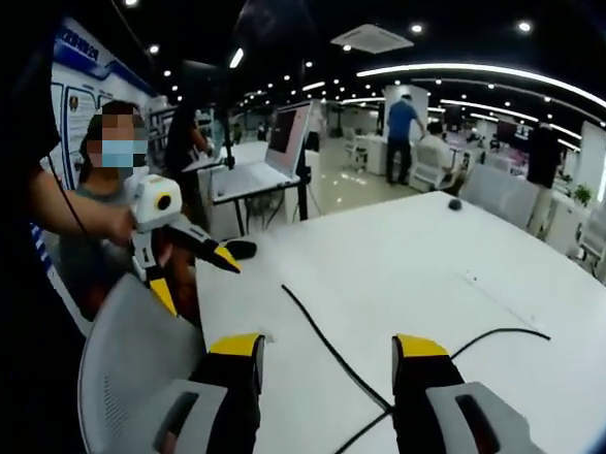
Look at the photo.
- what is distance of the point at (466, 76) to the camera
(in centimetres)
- 275.3 cm
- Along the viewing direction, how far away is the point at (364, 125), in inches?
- 203.5 in
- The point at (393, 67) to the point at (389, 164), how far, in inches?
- 79.9 in
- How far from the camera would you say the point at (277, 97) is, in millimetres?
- 4716 mm
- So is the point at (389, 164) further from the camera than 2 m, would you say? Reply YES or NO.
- YES
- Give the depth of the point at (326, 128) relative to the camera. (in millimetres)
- 5322 mm
